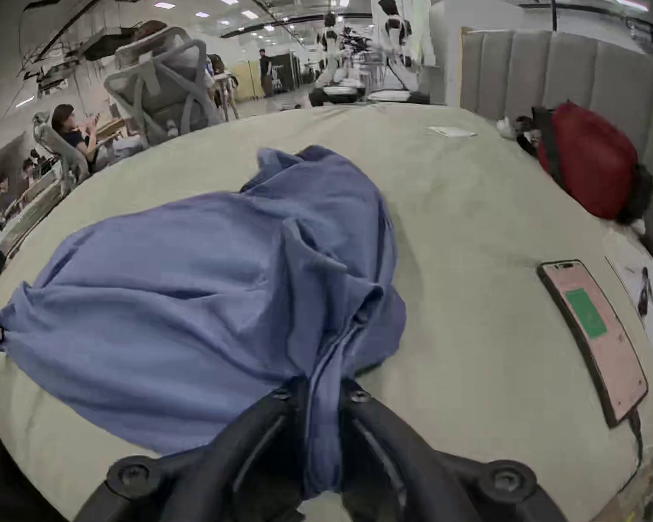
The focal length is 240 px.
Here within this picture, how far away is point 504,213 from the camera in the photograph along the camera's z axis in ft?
0.80

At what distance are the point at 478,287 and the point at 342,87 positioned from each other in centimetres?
385.2

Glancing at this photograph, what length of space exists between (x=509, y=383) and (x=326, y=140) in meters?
0.48

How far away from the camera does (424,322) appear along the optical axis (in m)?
0.16

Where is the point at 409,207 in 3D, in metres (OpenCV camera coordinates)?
(0.092, -0.060, 0.257)

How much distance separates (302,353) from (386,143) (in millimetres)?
420

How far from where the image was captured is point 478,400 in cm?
11.2

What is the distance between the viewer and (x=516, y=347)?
5.17 inches

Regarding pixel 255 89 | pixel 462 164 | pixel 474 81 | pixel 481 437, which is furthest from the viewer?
pixel 255 89

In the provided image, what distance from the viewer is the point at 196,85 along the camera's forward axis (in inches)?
34.67

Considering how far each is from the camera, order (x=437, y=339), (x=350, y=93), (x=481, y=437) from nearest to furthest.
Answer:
(x=481, y=437)
(x=437, y=339)
(x=350, y=93)

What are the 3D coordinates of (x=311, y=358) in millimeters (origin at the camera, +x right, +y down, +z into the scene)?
(-8, 51, 120)

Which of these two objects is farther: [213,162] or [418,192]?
[213,162]

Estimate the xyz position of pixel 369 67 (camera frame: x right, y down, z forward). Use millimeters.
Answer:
(624, -2840, 2811)

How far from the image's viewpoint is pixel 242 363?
12.2 centimetres

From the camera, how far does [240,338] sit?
13.0cm

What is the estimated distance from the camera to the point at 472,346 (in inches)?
5.45

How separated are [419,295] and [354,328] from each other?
70 mm

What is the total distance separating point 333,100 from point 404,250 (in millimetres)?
3631

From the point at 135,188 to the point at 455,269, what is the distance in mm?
642

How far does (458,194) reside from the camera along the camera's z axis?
0.899ft

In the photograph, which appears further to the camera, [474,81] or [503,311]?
[474,81]
